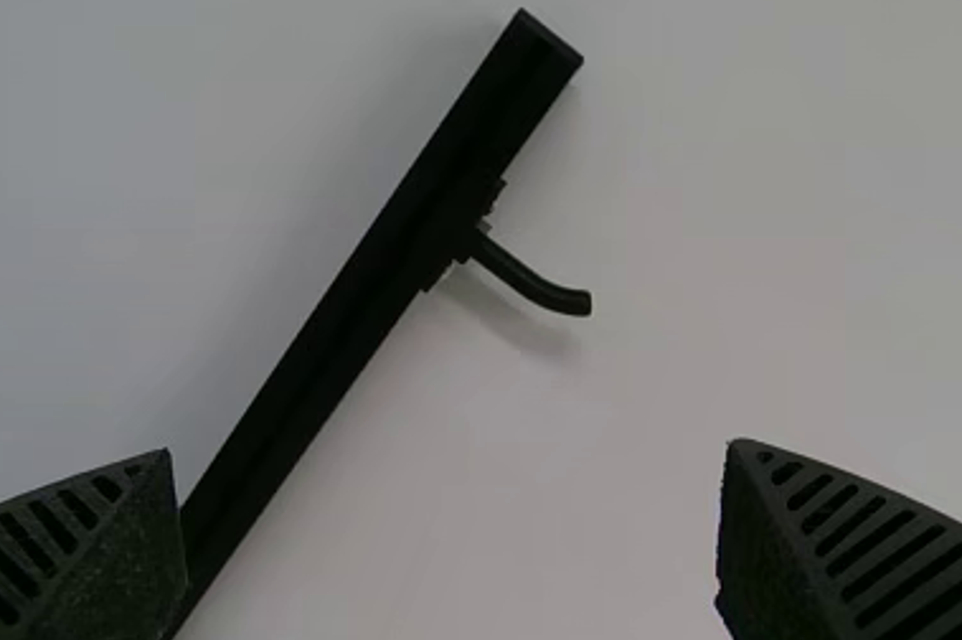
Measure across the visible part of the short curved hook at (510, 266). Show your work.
Physical size ≈ 7.5 cm
Opposite edges: (469, 241), (587, 314)
Size in the image = sqrt((587 - 469)^2 + (314 - 241)^2) = 139 px
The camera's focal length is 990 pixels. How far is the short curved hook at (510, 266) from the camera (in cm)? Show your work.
Distance from the camera = focal length * physical size / size in the image = 990 * 7.5 / 139 = 53.4 cm
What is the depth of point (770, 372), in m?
0.572
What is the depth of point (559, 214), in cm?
54.9
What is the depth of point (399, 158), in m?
0.547
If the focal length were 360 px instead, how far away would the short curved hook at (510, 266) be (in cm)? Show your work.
Distance from the camera = focal length * physical size / size in the image = 360 * 7.5 / 139 = 19.4 cm
